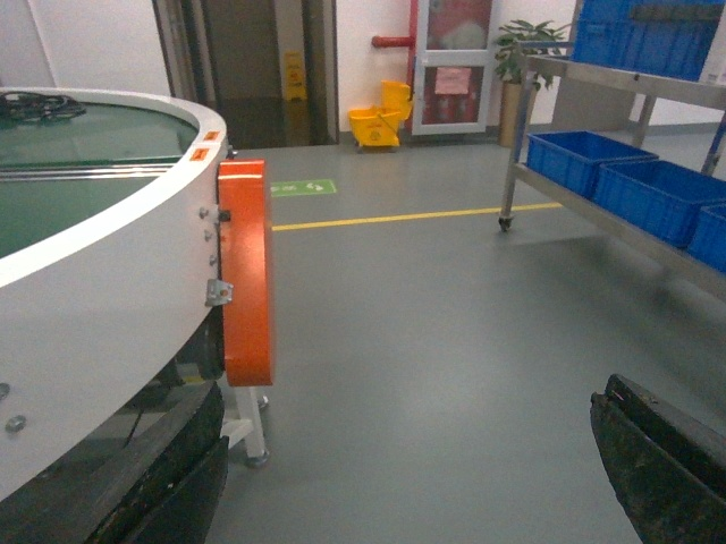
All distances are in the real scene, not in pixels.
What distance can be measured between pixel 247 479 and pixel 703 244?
1520 mm

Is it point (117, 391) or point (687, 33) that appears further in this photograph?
point (687, 33)

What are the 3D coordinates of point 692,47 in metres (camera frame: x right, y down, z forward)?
(1.017, -0.759, 1.464)

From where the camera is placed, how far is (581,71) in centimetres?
181.3

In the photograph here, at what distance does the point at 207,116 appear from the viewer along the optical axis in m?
1.147

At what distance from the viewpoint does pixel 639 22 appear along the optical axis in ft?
5.442

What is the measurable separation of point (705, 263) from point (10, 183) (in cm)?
180.4

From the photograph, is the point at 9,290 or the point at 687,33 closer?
the point at 9,290

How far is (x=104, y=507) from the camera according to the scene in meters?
0.066

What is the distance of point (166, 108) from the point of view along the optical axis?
4.384ft

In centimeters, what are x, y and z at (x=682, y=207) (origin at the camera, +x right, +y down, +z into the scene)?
(99.6, -24.4, 147.7)

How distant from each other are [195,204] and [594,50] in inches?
73.90

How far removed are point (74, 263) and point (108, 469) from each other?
54.4 centimetres

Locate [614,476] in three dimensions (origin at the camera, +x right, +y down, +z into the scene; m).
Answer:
(0.053, 0.043, 0.101)

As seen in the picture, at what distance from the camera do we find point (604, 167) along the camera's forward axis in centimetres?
178.0

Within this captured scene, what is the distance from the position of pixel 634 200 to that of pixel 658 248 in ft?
0.718

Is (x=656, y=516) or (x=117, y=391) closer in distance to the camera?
(x=656, y=516)

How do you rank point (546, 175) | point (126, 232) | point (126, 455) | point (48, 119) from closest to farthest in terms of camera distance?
1. point (126, 455)
2. point (126, 232)
3. point (48, 119)
4. point (546, 175)

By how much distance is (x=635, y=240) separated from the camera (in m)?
1.634

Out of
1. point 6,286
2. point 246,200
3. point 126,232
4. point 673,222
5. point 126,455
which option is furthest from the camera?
point 673,222

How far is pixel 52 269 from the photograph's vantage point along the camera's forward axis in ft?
1.642

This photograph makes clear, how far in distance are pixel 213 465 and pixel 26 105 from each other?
1650 millimetres

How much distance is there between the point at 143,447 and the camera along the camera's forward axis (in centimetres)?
7.9
